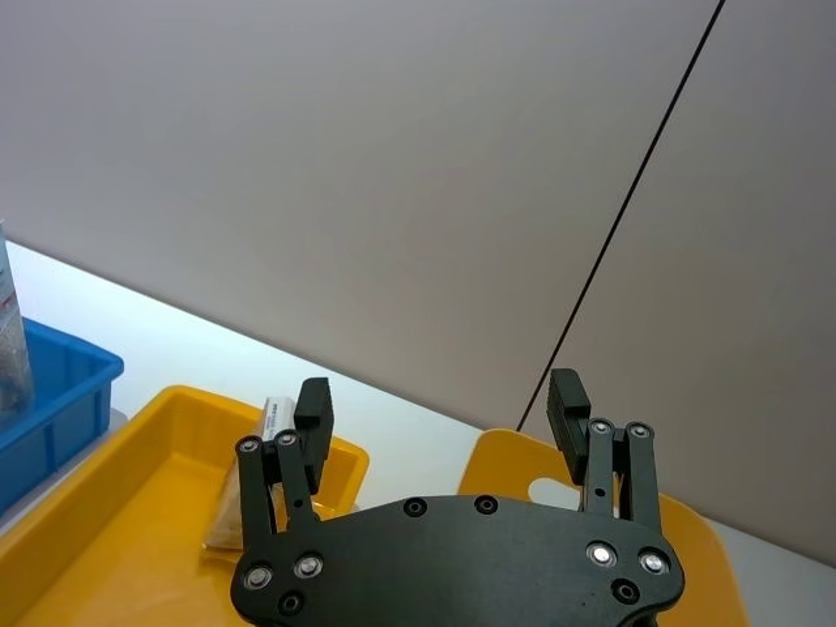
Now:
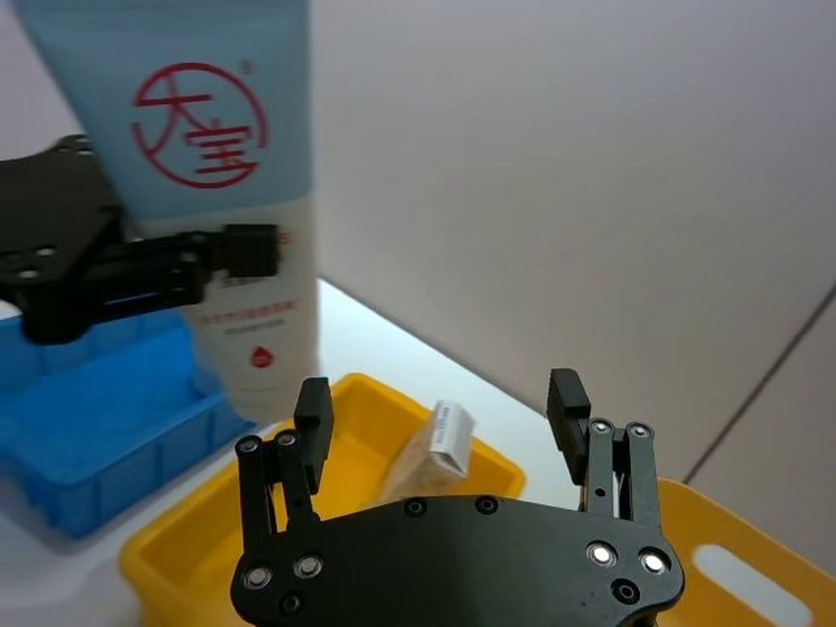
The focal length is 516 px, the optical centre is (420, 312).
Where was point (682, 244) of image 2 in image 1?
[486, 213]
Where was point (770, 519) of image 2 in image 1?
hidden
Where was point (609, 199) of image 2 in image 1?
[416, 174]
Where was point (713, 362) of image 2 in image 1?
[527, 318]
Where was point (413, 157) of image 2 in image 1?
[212, 143]
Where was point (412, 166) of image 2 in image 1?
[212, 153]
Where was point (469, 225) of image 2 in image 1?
[283, 211]
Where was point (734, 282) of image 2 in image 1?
[534, 243]
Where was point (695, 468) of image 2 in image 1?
[525, 415]
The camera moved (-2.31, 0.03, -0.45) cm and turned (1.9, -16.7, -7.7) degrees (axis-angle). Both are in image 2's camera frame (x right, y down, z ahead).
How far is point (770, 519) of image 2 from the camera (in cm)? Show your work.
In image 1: hidden, so can't triangulate
Depth by eye ~ 52.5 cm
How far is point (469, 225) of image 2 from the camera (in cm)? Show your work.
In image 1: (283, 211)
Lens distortion: small
With the camera's turn undone = (283, 211) rotated by (-1.9, 16.7, 7.7) degrees = (449, 225)
Shift in x = 449 - 469 = -20 px
Pixels from centre = 449 - 420 = 29 px
Depth = (focal length * move right - pixels from centre * move ahead) / shift = (516 * (-2.31) - 29 * (-0.45)) / (-20) = (-1191.96 - (-13.05)) / (-20) = -1178.91 / (-20) = 58.9 cm
